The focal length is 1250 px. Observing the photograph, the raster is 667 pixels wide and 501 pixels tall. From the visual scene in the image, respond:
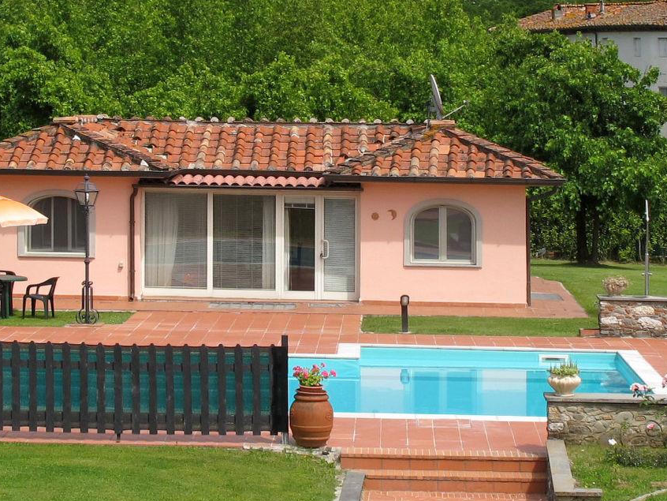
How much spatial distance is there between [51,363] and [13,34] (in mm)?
26266

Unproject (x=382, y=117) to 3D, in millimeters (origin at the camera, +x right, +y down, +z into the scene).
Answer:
(1507, -4063, 38041)

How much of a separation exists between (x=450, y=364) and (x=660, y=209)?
16.9 m

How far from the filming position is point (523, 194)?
1056 inches

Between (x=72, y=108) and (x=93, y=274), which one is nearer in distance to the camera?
(x=93, y=274)

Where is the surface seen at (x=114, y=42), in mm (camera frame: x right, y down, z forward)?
(-7735, -7360, 43686)

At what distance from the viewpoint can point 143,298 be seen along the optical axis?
89.5 feet

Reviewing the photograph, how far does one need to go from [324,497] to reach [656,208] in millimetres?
25487

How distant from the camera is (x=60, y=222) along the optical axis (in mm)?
27318

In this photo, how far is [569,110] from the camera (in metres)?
36.7

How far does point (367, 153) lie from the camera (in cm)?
2710

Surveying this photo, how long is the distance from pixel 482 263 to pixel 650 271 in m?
10.8

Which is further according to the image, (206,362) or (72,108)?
(72,108)

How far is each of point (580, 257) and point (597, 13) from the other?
24803 mm

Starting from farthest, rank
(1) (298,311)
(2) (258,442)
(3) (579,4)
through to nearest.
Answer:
1. (3) (579,4)
2. (1) (298,311)
3. (2) (258,442)

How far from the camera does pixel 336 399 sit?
17911 mm

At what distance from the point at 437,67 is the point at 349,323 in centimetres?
1724

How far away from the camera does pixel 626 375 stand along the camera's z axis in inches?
780

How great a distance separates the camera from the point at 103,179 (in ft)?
88.3

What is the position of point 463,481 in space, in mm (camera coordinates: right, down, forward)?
(1424, 2525, 13950)

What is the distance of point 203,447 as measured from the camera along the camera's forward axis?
14.3 m

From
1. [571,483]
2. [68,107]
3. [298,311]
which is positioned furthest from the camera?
[68,107]

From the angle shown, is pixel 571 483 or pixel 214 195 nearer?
pixel 571 483
